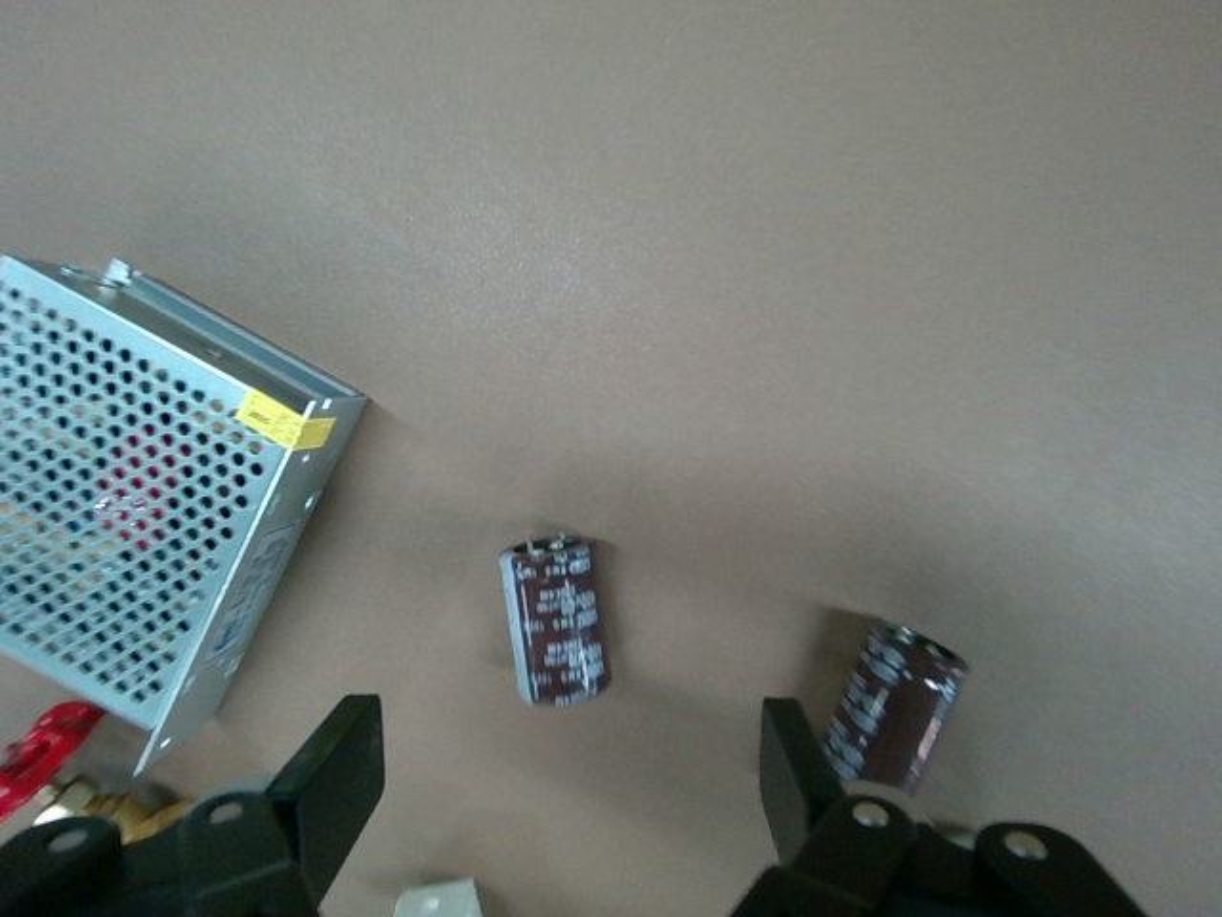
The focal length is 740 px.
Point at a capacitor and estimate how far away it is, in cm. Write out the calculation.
Location: (562, 667)
Edge pixels: (511, 626), (598, 614)
Apparent span = sqrt((598 - 511)^2 + (626 - 614)^2) = 88 px
Physical span ≈ 2.7 cm
Distance from the camera = focal length * physical span / apparent span = 740 * 2.7 / 88 = 22.7 cm
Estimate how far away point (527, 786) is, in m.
0.257
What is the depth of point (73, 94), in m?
0.241
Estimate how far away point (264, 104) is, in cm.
23.7
